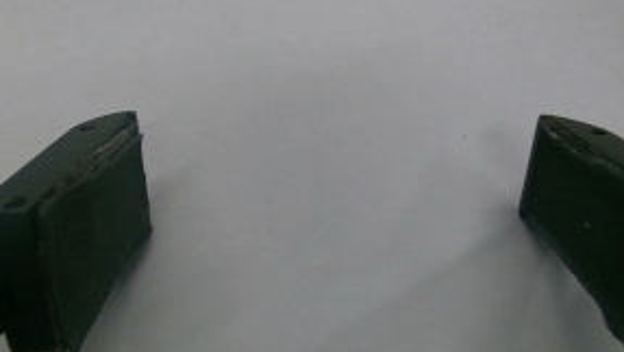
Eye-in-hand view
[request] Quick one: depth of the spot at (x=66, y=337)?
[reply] 66 millimeters
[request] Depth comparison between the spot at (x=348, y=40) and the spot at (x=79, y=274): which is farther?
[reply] the spot at (x=348, y=40)
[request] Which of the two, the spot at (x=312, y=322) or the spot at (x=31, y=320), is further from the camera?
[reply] the spot at (x=312, y=322)
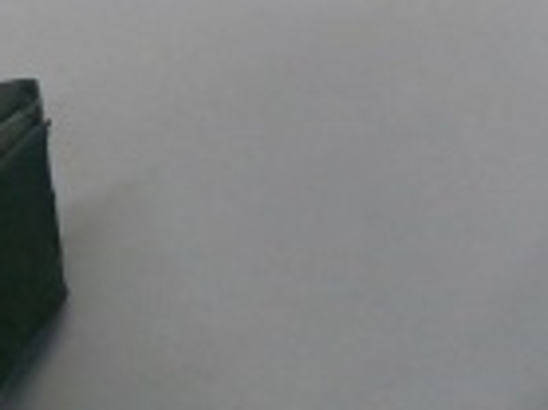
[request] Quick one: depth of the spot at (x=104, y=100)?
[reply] 118 millimeters
